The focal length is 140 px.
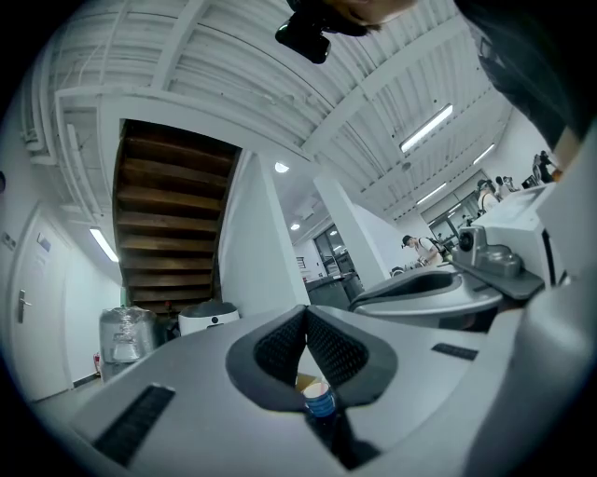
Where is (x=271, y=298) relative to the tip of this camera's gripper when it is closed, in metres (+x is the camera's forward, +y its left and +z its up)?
(0.767, 0.198, -0.343)

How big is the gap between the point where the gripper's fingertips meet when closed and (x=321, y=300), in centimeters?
95.0

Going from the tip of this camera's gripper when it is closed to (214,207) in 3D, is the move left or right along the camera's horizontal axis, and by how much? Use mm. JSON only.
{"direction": "left", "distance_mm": 948}

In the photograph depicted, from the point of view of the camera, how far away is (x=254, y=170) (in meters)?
1.196

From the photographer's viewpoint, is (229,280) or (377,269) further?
(229,280)

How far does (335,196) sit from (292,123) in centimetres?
91.4

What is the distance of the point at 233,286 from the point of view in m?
1.425

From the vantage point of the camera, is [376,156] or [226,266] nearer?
[226,266]

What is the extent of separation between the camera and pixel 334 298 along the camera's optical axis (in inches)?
40.79

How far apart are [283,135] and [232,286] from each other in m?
1.754

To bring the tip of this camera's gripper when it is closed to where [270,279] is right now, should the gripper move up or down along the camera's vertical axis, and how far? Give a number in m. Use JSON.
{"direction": "down", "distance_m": 0.221}

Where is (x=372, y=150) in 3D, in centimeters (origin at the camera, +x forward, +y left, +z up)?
(194.8, -116.3, 143.2)

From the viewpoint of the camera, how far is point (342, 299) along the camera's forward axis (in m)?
1.084

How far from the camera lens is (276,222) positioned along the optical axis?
35.30 inches

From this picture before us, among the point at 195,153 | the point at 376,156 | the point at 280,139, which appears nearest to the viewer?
the point at 195,153

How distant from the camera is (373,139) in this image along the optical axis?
176.4 cm

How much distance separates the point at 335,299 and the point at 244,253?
85.8 centimetres

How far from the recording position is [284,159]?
4.600 feet

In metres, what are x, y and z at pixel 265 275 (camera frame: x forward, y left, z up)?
(0.940, 0.245, -0.256)

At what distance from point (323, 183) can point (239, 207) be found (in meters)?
0.995

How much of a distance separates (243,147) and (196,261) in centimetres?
132.7

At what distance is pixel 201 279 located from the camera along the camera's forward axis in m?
1.492

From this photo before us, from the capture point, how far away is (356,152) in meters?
1.911

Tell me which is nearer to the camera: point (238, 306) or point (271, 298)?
point (271, 298)

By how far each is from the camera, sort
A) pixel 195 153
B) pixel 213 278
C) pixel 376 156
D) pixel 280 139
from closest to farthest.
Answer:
pixel 195 153 < pixel 280 139 < pixel 213 278 < pixel 376 156

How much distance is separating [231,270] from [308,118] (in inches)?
73.33

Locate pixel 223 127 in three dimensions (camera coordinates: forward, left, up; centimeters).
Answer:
(89.9, 63.6, 91.3)
